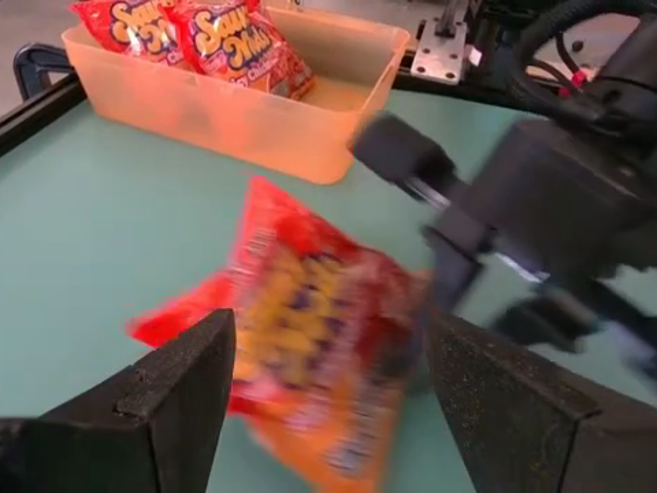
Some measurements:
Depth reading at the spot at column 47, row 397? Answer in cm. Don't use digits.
twenty centimetres

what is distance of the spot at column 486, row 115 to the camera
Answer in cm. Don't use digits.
forty-five centimetres

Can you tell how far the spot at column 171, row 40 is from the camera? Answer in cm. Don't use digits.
thirty-six centimetres

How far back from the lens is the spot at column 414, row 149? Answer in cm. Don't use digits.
twenty-one centimetres

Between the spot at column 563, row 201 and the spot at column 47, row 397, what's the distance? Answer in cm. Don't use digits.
twenty-four centimetres

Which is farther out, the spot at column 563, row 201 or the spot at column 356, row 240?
the spot at column 356, row 240

